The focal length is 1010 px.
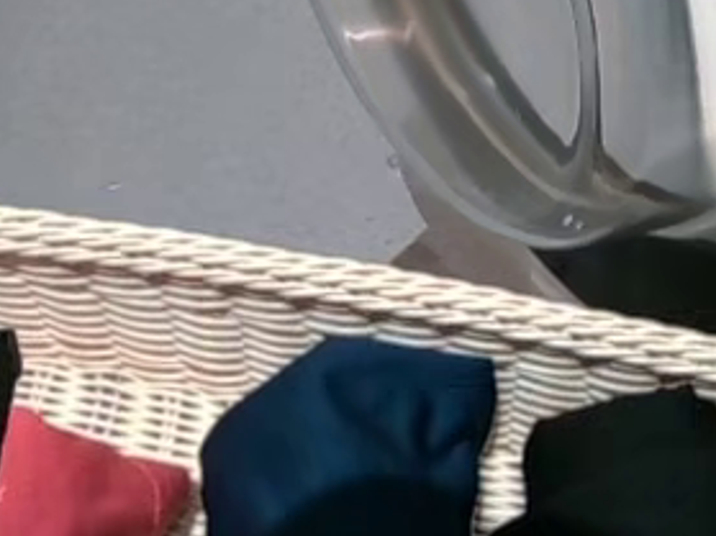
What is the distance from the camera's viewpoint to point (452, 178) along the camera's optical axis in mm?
433

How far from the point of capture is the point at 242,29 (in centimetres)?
103.6

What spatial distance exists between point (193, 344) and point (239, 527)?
0.249 ft

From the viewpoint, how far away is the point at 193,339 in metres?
0.358

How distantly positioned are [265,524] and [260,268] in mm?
84

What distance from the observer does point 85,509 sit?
0.974 feet

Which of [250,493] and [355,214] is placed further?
[355,214]

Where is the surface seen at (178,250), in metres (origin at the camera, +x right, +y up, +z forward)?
(-0.061, 0.006, 0.339)

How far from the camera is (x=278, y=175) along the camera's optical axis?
0.903 m

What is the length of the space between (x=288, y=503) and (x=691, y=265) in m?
0.214

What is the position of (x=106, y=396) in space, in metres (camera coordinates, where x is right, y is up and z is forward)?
(-0.093, -0.047, 0.369)

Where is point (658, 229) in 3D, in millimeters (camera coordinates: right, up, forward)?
(111, 14, 370)

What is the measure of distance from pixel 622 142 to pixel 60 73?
0.809 metres

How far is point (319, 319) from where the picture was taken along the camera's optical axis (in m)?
0.344

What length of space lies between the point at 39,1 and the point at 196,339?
86.3cm

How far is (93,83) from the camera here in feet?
3.307

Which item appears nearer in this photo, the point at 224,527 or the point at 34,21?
the point at 224,527

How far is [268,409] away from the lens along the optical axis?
32.7 cm

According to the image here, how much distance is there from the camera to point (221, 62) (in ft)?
3.305

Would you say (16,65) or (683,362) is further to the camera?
(16,65)

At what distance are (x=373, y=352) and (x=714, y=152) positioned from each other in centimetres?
12.9
